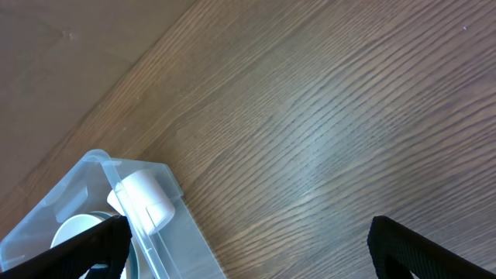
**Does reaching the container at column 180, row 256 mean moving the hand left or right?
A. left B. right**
A.

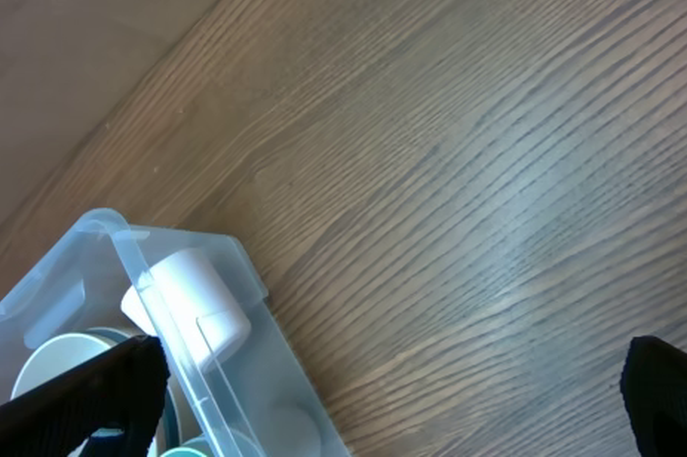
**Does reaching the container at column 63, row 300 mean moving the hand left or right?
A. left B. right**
A.

